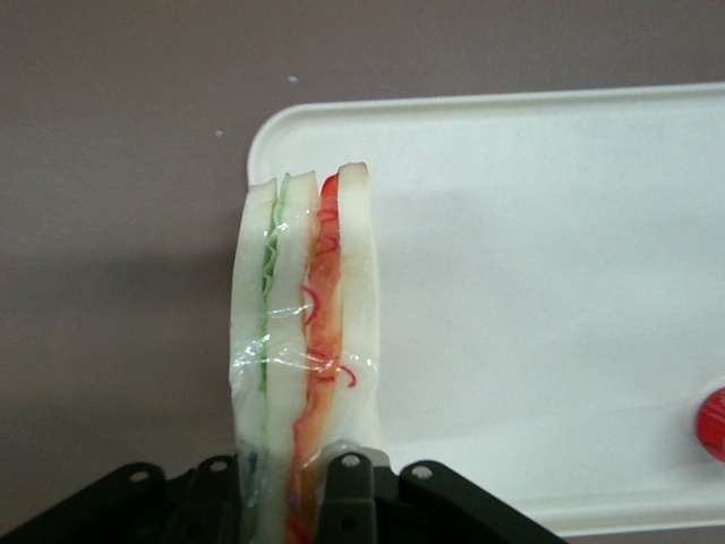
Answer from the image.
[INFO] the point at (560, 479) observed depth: 28 centimetres
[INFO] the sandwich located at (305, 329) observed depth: 13 centimetres
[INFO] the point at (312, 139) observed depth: 25 centimetres
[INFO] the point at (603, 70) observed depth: 25 centimetres
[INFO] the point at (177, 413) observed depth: 27 centimetres
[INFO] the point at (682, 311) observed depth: 27 centimetres
